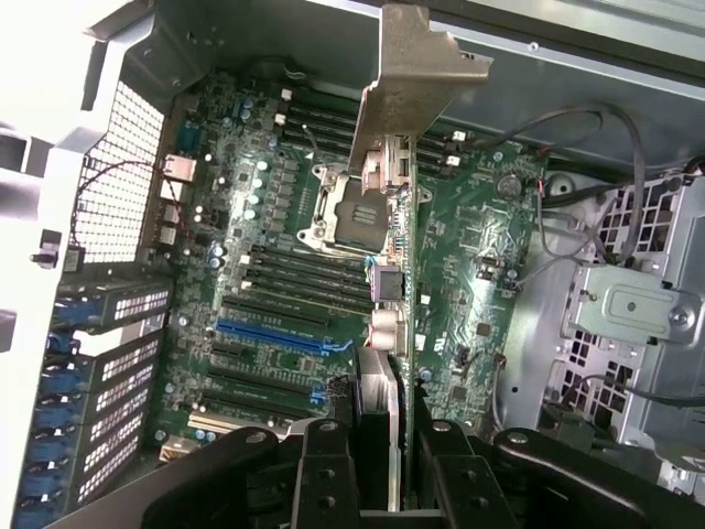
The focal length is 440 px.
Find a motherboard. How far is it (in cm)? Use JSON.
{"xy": [272, 236], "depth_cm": 36.1}
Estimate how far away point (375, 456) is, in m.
0.12
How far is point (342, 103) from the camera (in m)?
0.36
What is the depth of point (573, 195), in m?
0.38
